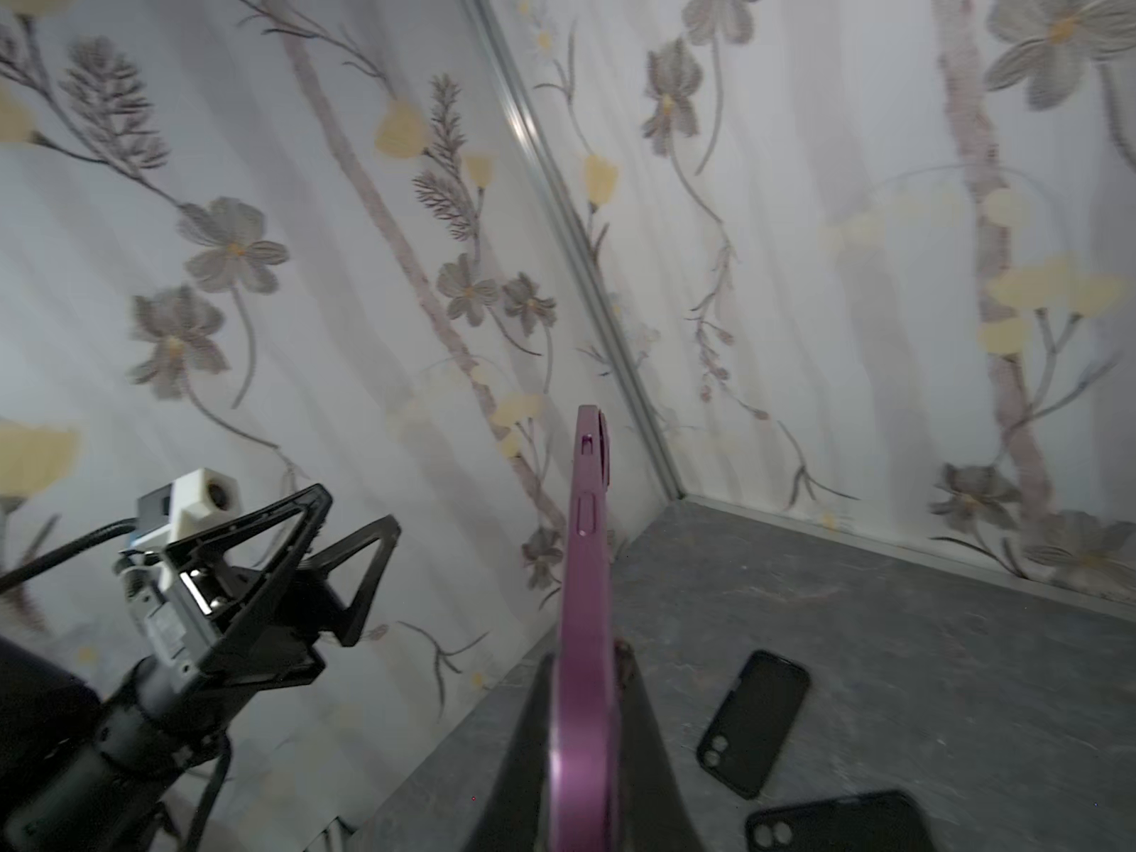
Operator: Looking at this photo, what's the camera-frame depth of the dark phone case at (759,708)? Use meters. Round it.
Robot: Approximately 0.55m.
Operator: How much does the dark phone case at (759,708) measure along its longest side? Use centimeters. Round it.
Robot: I'd say 15cm.
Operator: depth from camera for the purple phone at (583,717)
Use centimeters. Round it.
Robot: It's roughly 7cm from the lens.
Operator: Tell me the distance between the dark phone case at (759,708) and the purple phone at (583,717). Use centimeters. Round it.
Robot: Looks like 59cm.
